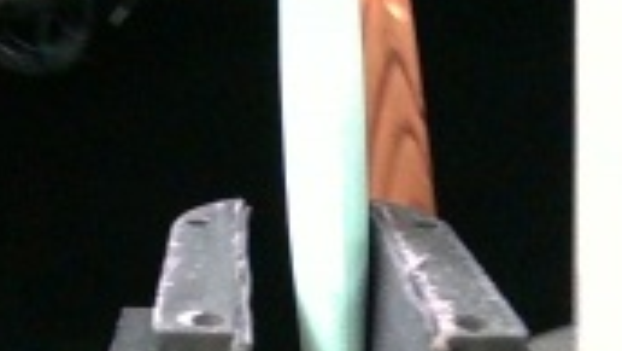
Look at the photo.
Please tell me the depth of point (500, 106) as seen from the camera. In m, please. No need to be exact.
1.29 meters
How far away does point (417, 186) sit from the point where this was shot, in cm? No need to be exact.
11 centimeters
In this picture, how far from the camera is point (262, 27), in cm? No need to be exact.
107 centimeters
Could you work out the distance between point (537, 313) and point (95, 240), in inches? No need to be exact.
32 inches
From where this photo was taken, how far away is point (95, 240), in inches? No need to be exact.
42 inches
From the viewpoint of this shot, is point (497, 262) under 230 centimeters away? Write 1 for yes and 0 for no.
1
